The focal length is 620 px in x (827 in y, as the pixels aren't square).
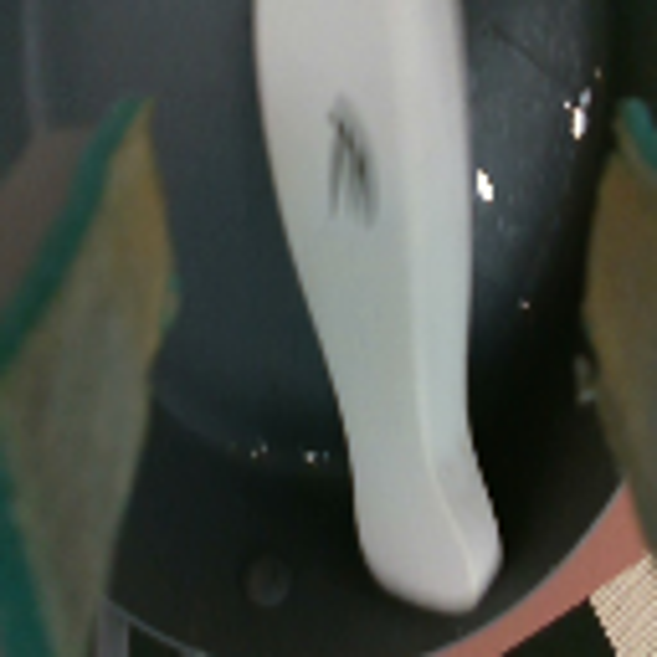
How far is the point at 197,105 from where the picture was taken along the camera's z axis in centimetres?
14.6

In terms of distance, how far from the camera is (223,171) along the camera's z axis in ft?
0.499

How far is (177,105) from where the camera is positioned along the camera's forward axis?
145mm

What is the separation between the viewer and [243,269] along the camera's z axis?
162mm

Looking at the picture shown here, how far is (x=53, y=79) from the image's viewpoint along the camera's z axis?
5.48 inches

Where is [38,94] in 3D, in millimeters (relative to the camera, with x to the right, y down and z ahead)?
(-64, -40, 140)

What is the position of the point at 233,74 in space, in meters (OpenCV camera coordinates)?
(-0.022, -0.045, 0.144)

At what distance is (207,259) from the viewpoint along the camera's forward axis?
160mm

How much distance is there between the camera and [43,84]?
0.140 meters

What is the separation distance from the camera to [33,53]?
0.137 metres

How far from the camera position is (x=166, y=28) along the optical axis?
13.9 centimetres
